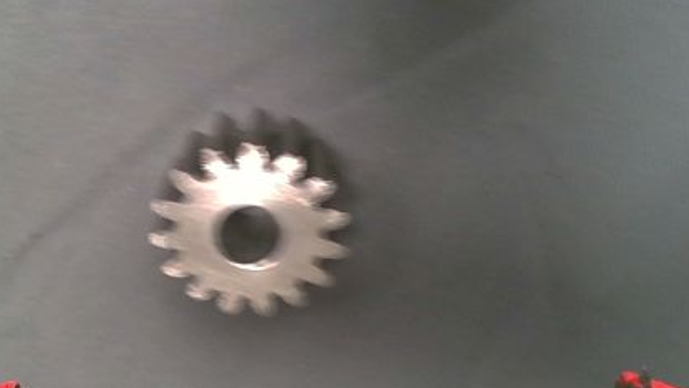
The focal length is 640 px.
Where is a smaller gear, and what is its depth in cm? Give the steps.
Position in the image: (247, 236)
Edges: (172, 224), (329, 232)
Apparent size = sqrt((329 - 172)**2 + (232 - 224)**2) = 157 px
True size ~ 3.4 cm
Depth = focal length * true size / apparent size = 640 * 3.4 / 157 = 13.9 cm
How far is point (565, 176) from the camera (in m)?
0.154
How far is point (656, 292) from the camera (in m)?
0.167
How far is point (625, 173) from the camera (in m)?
0.153
